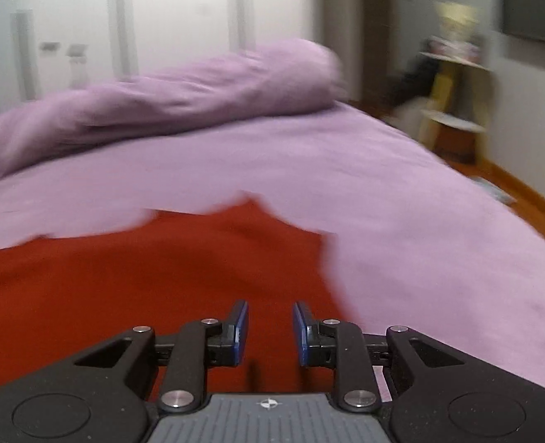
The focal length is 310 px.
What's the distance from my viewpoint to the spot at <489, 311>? It's roughly 20.8 cm from the lens.
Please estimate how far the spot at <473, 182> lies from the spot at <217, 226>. Somewhere around 40.7 cm.
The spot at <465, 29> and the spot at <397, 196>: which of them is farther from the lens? The spot at <465, 29>.
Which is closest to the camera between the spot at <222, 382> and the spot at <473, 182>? Looks like the spot at <222, 382>.
